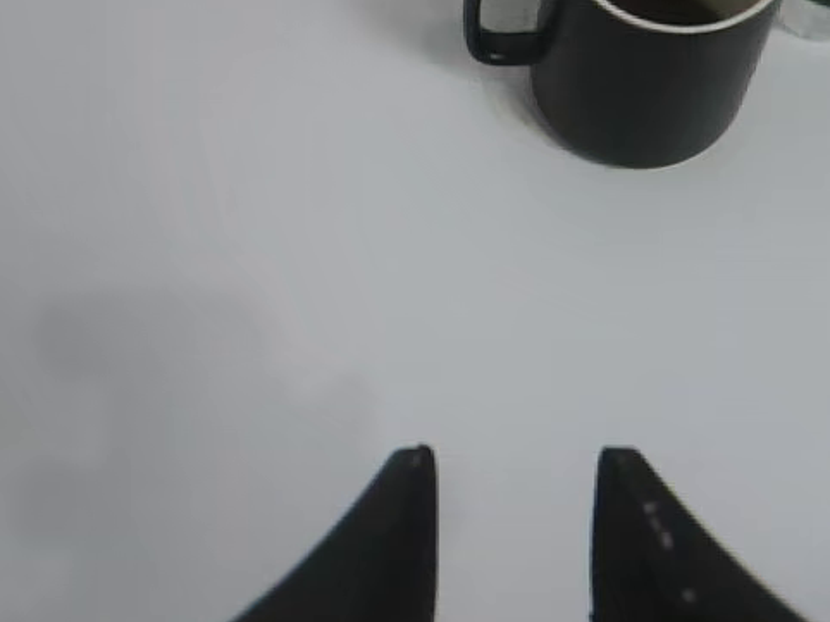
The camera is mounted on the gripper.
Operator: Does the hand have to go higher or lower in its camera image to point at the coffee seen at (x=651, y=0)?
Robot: Go up to aim at the coffee seen at (x=651, y=0).
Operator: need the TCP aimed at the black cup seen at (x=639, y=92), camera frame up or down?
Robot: Direction: up.
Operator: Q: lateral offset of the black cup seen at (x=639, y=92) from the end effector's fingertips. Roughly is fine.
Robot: Best guess: 5 centimetres to the right.
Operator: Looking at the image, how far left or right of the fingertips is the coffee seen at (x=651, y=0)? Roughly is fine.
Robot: From here, 6 centimetres to the right.
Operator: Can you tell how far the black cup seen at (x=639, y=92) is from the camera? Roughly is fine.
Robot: 31 centimetres, roughly.
